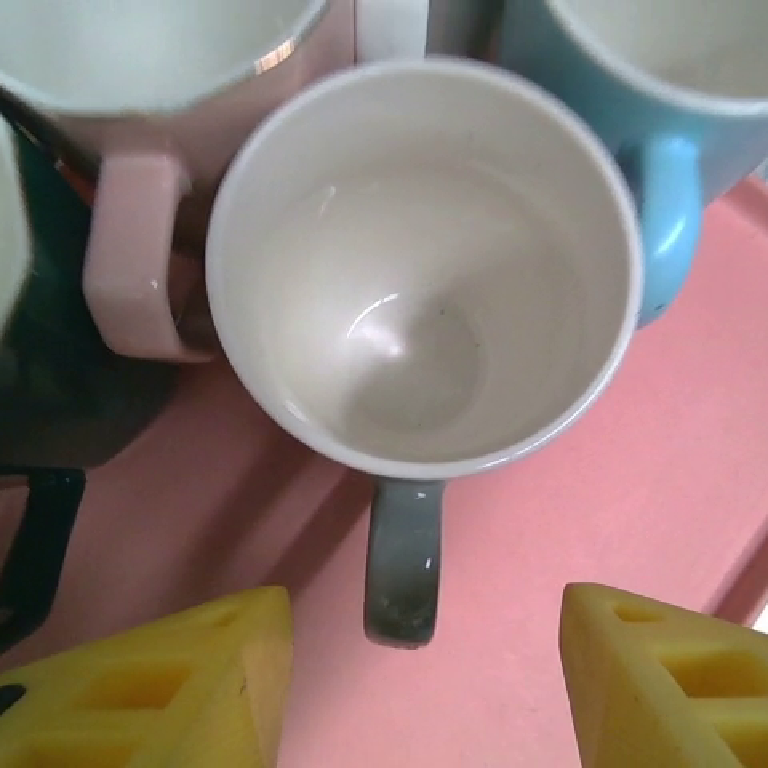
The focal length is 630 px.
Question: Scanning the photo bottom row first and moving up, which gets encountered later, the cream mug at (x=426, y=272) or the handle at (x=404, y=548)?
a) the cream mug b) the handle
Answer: a

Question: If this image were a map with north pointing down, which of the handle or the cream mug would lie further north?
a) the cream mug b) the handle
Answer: b

